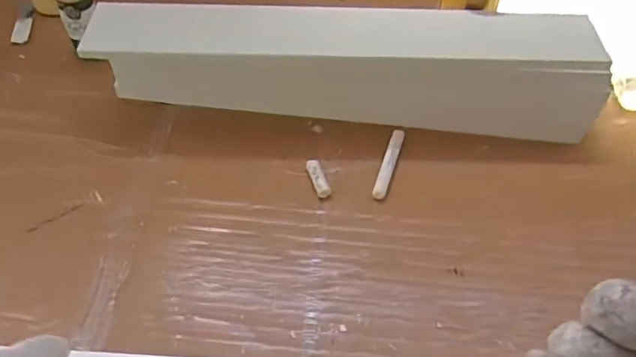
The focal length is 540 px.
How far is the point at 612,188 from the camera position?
55.8 centimetres

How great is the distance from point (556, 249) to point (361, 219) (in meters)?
0.185

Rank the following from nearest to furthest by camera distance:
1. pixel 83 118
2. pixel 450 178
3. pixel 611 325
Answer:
pixel 611 325 → pixel 450 178 → pixel 83 118

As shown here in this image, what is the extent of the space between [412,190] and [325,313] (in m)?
0.158

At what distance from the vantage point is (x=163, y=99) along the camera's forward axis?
2.054 ft

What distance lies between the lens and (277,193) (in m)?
0.542

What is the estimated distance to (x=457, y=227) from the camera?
521 mm

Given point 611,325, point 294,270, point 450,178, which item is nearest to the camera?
point 611,325

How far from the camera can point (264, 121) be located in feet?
1.958

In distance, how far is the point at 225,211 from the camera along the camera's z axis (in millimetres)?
525

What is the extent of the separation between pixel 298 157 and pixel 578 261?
28.7cm

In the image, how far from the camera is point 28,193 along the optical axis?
0.528m

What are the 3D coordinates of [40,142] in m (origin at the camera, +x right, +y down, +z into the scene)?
(-0.295, -0.039, 0.576)

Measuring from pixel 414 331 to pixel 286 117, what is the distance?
273 millimetres

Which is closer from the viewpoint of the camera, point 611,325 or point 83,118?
point 611,325

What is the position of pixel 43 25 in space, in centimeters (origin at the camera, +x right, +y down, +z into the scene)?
(-35.4, -19.8, 70.0)

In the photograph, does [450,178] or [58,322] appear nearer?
[58,322]

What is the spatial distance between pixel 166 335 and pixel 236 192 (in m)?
0.157

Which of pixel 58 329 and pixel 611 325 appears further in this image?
pixel 58 329

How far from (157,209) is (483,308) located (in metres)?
0.313

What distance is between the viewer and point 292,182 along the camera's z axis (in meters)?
0.549

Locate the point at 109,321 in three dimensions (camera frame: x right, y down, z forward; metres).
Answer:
(-0.173, 0.119, 0.450)

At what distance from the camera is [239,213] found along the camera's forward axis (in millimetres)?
526
